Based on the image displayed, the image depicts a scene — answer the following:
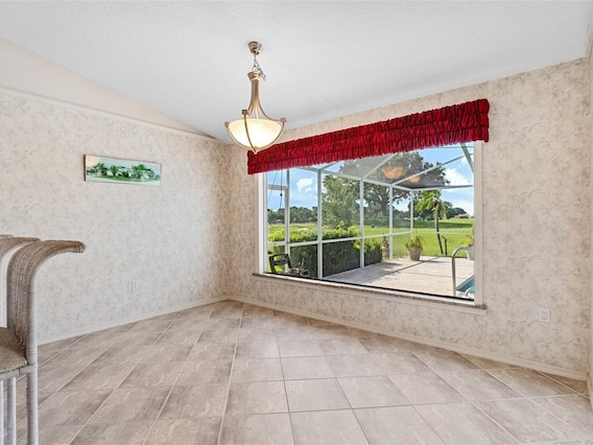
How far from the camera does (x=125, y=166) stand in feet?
11.8

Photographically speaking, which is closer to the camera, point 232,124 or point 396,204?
point 232,124

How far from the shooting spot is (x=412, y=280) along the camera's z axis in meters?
3.46

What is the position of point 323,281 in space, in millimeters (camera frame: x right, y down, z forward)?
(321, 719, 3840)

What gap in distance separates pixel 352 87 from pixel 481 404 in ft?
8.89

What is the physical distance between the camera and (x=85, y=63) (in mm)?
2984

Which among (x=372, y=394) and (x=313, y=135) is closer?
(x=372, y=394)

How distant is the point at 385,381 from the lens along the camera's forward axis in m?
2.29

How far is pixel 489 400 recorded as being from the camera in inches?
81.2

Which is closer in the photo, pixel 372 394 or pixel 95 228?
pixel 372 394

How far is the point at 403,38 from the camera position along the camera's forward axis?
2317 millimetres

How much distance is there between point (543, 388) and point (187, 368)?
8.50ft

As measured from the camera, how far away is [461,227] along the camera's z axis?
3.09m

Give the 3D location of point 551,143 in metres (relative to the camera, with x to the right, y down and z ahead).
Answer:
(1.91, -0.59, 2.41)

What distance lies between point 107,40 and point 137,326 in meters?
2.86

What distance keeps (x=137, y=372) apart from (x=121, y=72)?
279cm

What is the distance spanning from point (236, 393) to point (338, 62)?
2686 mm

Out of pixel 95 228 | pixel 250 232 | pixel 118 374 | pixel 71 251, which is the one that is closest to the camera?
pixel 71 251

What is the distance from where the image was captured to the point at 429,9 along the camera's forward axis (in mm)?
2042

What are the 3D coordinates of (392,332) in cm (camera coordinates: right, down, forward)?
(96, 111, 319)

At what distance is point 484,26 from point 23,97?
154 inches

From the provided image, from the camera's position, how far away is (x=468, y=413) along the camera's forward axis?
6.33 feet

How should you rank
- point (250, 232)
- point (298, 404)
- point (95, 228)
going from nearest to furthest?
point (298, 404), point (95, 228), point (250, 232)
